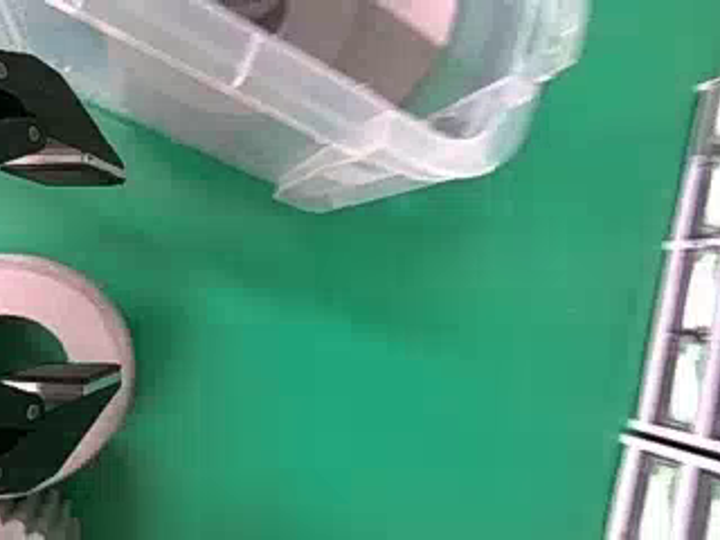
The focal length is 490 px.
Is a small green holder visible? No
